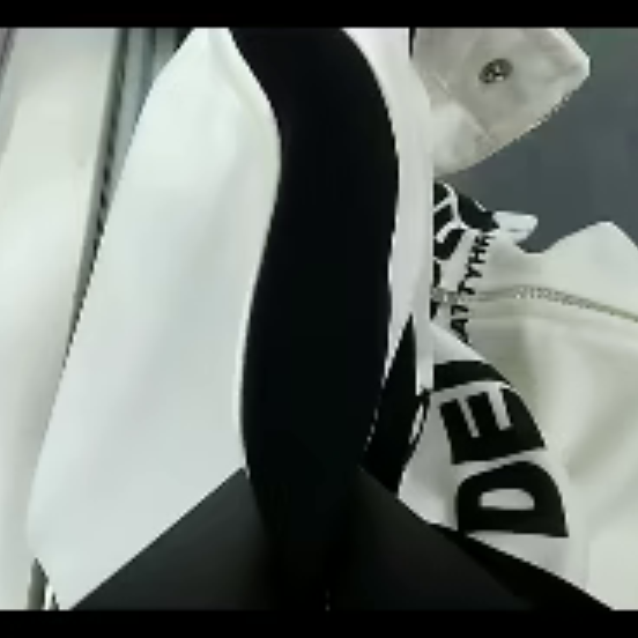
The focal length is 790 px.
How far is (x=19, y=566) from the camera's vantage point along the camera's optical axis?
0.335 m

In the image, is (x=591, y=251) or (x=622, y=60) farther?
(x=622, y=60)

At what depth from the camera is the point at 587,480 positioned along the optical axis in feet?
0.964

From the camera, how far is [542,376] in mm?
315

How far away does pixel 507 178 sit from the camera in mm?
466

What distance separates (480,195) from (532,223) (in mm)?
49

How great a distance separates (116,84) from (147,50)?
0.044 meters

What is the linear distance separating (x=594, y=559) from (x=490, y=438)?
0.056 meters

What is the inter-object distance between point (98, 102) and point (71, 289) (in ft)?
0.566

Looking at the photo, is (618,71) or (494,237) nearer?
(494,237)

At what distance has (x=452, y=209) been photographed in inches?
15.68

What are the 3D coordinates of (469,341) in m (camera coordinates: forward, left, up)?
(0.342, -0.064, -0.010)

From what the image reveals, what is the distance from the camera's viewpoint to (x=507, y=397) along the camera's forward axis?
0.309 meters

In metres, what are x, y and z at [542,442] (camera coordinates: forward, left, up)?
(0.296, -0.083, -0.046)

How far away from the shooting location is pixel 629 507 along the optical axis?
0.957ft

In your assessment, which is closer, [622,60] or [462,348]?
[462,348]

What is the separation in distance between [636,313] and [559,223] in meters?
0.132

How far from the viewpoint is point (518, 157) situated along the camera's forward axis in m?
0.477

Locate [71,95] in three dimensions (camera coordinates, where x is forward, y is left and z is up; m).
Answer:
(0.554, 0.171, 0.154)

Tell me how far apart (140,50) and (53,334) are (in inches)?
10.59

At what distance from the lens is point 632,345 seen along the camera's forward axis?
1.033 feet
